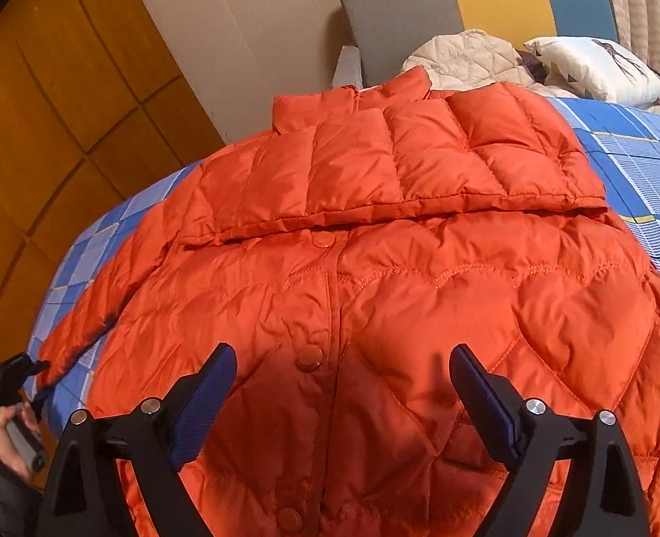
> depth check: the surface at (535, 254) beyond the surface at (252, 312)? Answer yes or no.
no
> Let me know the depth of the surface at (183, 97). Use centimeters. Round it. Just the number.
120
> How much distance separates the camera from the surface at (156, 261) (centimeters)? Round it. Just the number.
29
